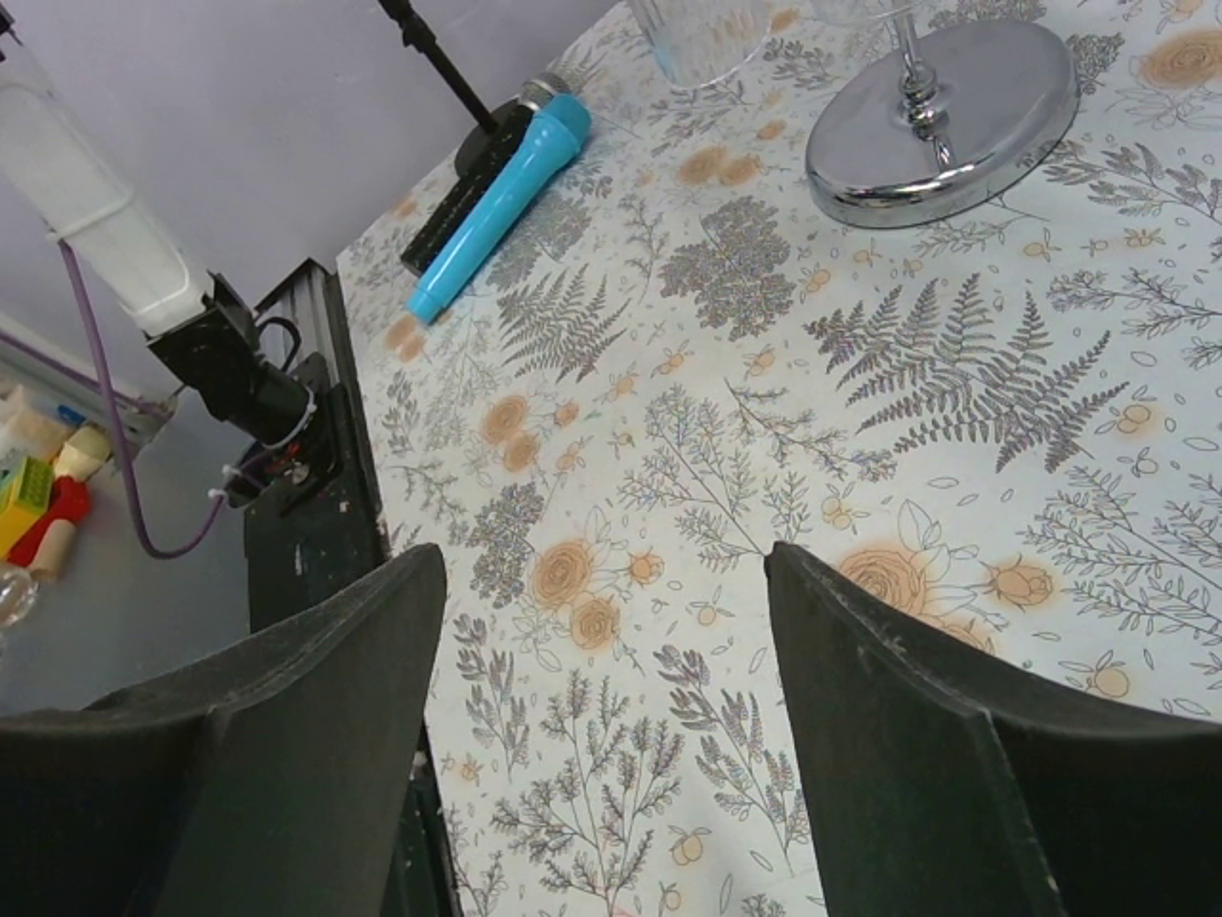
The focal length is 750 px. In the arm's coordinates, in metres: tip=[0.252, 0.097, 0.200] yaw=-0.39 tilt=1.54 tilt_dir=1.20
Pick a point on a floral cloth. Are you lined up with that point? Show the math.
Floral cloth: at (690, 373)
Where the gripper would land if lowered straight down: (870, 788)
Offset right in the picture ≈ -0.056 m
Offset up in the picture ≈ 0.241 m
Picture right, in the arm's axes = (cos(yaw), sin(yaw)) = (cos(-0.39), sin(-0.39)) = (0.925, -0.380)
Picture up, in the arm's axes = (-sin(yaw), cos(yaw)) = (0.380, 0.925)
Move = offset right × picture right + offset up × picture up = -0.056 × (0.925, -0.380) + 0.241 × (0.380, 0.925) = (0.040, 0.244) m
Goal = tip + move = (0.252, 0.097) + (0.040, 0.244) = (0.292, 0.341) m
Distance to move = √(0.040² + 0.244²) = 0.247 m
Lined up (within 0.02 m)? 0.247 ≥ 0.02, so no
